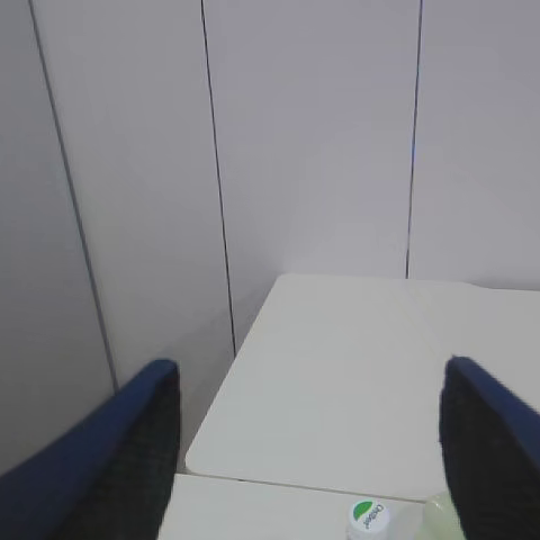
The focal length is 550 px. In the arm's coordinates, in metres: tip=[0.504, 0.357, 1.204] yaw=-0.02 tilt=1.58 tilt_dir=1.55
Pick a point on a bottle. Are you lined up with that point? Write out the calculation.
Bottle: at (370, 518)
Going straight down, the gripper lands: below the image
Gap right in the image ≈ 0.054 m
Gap up in the image ≈ 0.221 m
Image right, in the arm's axes = (cos(yaw), sin(yaw)) = (cos(-0.02), sin(-0.02)) = (1.000, -0.020)
Image up, in the arm's axes = (-sin(yaw), cos(yaw)) = (0.020, 1.000)
Move = gap right × image right + gap up × image up = 0.054 × (1.000, -0.020) + 0.221 × (0.020, 1.000) = (0.058, 0.220) m
Target = tip + move = (0.504, 0.357) + (0.058, 0.220) = (0.562, 0.577) m
Distance to move = √(0.058² + 0.220²) = 0.228 m
Lined up (within 0.02 m)? 0.228 ≥ 0.02, so no
